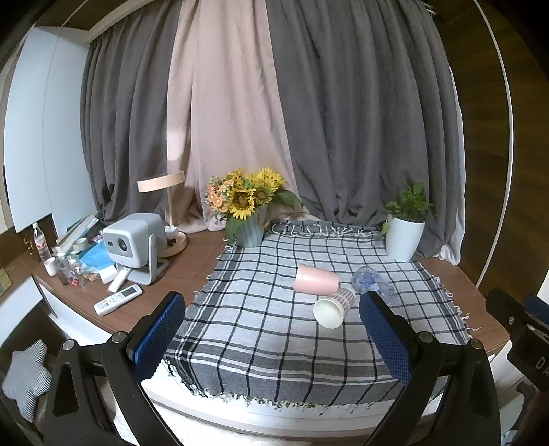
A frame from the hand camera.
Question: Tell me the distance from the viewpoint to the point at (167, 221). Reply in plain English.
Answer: Around 86.6 centimetres.

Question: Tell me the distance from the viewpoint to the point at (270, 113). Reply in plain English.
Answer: Around 68.9 centimetres.

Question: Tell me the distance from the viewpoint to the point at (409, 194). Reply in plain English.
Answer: Around 59.8 centimetres.

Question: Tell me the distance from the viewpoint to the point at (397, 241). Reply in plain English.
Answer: Around 61.8 centimetres.

